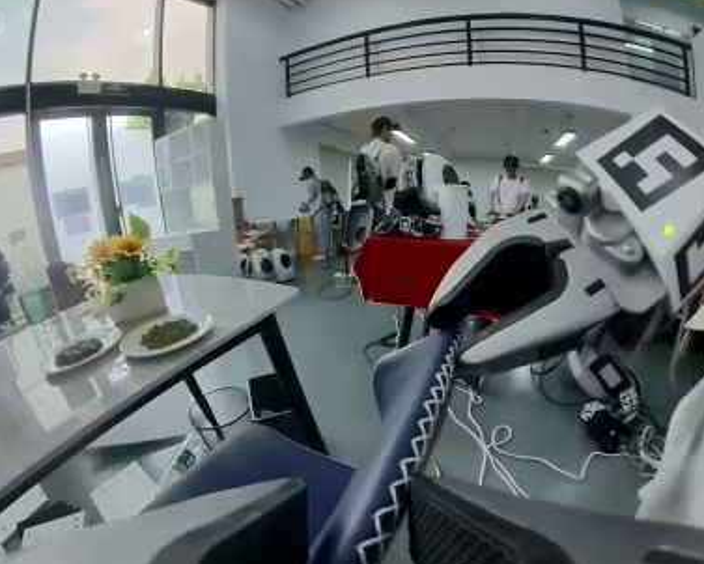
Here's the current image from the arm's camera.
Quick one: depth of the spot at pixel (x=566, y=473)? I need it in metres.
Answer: About 0.79 metres
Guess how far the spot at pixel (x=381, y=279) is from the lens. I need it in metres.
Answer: About 1.36 metres
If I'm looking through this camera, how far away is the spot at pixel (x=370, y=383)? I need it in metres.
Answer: About 1.49 metres
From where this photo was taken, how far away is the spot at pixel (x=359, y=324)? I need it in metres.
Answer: About 2.27 metres
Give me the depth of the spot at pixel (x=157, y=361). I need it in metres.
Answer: About 0.34 metres
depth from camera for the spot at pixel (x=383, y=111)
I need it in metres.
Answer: About 4.66 metres
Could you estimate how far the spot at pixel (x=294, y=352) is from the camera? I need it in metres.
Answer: About 1.88 metres
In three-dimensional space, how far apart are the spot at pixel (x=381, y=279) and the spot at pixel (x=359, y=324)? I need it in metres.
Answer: About 0.98 metres
